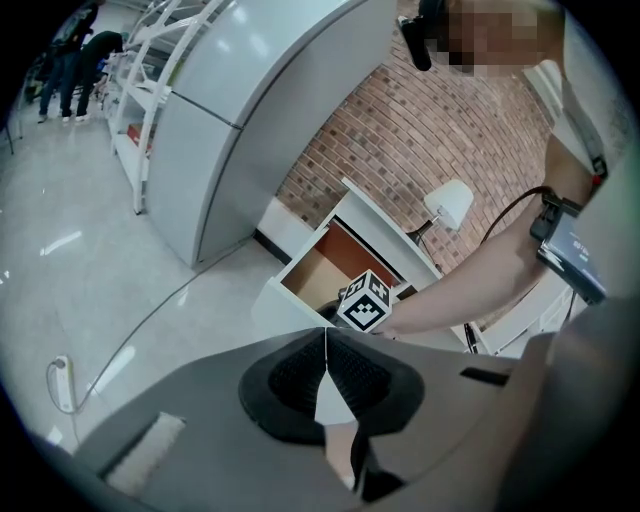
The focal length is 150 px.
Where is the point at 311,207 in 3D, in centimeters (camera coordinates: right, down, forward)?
(-7.7, -30.8, 98.0)

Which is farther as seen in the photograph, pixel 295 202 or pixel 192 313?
pixel 295 202

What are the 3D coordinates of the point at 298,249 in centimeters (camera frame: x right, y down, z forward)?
(-17.8, -3.0, 107.9)

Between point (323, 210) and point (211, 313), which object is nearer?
point (211, 313)

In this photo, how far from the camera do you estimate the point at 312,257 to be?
0.489 m

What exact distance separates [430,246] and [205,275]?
4.471ft

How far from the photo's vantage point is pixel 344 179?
329 millimetres

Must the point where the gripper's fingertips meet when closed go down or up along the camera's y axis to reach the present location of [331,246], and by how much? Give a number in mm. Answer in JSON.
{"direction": "up", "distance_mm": 77}

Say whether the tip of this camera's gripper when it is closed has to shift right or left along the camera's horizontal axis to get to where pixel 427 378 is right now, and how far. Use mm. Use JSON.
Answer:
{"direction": "right", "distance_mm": 31}

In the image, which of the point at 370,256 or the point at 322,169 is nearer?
the point at 370,256

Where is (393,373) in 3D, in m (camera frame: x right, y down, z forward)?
(0.028, 0.048, 0.048)

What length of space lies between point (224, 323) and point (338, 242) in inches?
25.67

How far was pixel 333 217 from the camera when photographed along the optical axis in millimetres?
429

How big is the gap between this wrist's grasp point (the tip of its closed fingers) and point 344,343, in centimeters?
2.9

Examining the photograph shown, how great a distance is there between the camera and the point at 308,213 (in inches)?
39.45

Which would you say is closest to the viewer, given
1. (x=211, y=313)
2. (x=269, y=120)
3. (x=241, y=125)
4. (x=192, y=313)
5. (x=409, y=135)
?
(x=241, y=125)

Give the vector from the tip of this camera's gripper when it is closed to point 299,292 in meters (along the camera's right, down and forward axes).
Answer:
(-0.071, 0.050, 0.283)

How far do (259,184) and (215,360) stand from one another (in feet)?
2.648

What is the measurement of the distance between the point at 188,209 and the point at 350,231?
60.1 centimetres

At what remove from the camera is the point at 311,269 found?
0.460 meters

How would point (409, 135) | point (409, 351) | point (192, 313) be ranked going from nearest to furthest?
point (409, 351), point (192, 313), point (409, 135)

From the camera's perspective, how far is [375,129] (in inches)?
27.58

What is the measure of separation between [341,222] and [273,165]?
51.6 centimetres

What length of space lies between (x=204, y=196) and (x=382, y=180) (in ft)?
2.895

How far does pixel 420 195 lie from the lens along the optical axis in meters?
0.786

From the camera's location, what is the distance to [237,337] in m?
0.610

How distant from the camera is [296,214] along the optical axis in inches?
40.30
